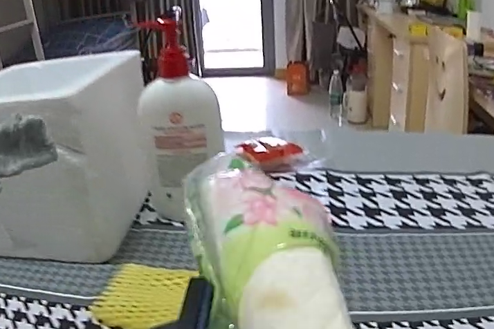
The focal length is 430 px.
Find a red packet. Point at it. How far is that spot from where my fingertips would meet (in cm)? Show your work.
Where the fingertips would meet: pixel (258, 298), depth: about 12.9 cm
Red packet: pixel (269, 152), depth: about 52.5 cm
Ahead = object depth - fingertip depth = 52.5 - 12.9 = 39.6 cm
Right of the fingertips: about 1.6 cm
Down from the fingertips: about -7.2 cm
Straight-line distance = sqrt(ahead^2 + right^2 + down^2) = sqrt(39.6^2 + 1.6^2 + (-7.2)^2) = 40.3 cm
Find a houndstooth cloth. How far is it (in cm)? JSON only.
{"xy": [425, 264], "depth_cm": 35.3}
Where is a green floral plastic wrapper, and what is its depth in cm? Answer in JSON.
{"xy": [262, 209], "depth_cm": 10.9}
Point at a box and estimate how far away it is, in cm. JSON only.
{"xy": [55, 159], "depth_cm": 20.0}
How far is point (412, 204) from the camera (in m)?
0.44
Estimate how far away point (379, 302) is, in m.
0.32
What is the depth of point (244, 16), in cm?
377.3
